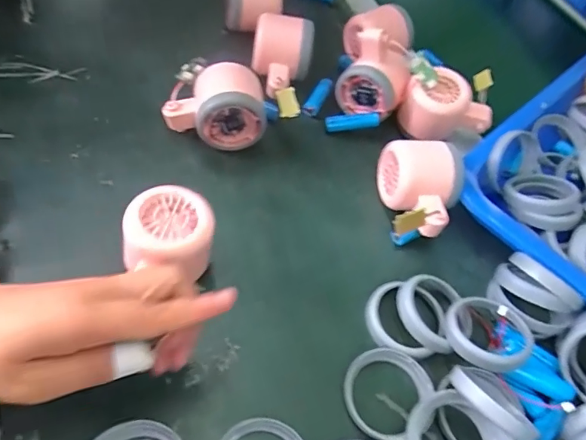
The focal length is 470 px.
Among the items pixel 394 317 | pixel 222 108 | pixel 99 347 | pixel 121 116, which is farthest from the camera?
pixel 121 116

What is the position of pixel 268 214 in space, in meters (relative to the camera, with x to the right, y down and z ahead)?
(-0.020, -0.005, 0.391)

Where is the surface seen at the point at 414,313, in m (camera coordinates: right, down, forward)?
(0.087, 0.067, 0.340)

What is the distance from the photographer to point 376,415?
1.039ft

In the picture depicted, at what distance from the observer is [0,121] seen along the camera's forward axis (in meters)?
0.40

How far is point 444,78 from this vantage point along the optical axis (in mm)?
443

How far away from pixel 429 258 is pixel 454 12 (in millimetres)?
648

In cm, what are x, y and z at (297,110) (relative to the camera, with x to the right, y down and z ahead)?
(0.4, -9.4, 40.6)

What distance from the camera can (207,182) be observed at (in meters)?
0.39

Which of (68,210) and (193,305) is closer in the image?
(193,305)

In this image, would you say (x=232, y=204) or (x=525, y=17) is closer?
(x=232, y=204)

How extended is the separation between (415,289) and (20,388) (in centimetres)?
25.6

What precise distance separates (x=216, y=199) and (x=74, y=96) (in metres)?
0.17

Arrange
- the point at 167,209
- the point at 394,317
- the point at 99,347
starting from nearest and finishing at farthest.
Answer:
the point at 99,347, the point at 167,209, the point at 394,317

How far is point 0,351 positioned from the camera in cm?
21.4

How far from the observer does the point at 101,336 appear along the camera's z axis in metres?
0.23

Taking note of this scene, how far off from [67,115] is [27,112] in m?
0.03

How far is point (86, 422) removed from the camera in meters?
0.28

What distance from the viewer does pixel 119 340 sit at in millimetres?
233

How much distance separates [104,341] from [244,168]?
0.21 m

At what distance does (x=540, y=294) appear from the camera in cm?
34.1

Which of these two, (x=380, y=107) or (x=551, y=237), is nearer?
(x=551, y=237)

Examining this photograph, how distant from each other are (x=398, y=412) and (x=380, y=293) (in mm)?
83
